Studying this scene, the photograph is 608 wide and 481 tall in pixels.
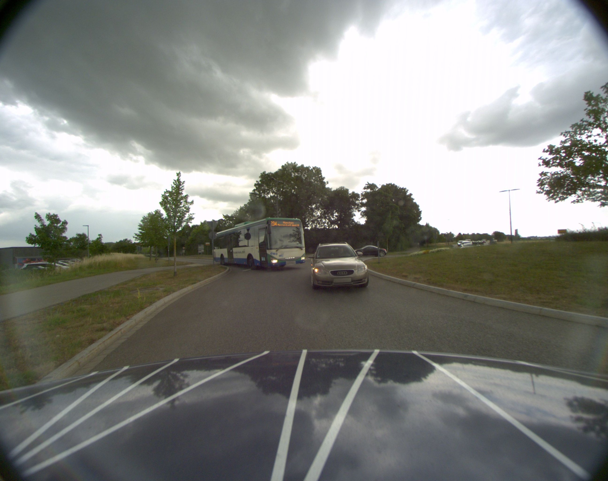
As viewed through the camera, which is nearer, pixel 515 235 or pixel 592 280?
pixel 592 280

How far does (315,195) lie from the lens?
40006 millimetres

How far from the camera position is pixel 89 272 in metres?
14.6

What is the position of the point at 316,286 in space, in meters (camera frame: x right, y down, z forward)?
(0.35, 1.36, 6.68)

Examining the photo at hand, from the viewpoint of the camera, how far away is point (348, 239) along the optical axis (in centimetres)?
3787

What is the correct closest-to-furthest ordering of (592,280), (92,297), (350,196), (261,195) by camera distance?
1. (592,280)
2. (92,297)
3. (261,195)
4. (350,196)

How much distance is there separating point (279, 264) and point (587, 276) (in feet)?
35.1

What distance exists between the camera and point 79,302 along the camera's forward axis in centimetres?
664

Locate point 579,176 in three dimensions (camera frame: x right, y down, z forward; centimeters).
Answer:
(1263, -306, 981)

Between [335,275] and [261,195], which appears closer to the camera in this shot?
[335,275]

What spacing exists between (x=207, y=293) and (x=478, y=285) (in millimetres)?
8756

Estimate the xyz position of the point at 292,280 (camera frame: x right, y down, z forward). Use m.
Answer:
(-0.55, 1.66, 9.46)

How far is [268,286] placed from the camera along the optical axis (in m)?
8.28

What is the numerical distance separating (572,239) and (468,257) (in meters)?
5.17

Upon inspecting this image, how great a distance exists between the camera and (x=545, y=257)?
7.84 meters

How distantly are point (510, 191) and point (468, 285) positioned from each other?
31.3 m

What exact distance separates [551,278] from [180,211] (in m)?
14.3

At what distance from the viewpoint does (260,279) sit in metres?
10.2

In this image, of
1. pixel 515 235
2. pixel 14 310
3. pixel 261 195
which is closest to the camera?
pixel 14 310

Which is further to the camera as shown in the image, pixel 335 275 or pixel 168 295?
pixel 168 295

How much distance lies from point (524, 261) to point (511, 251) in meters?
2.79

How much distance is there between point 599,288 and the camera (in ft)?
16.3

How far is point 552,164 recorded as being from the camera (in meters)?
11.8
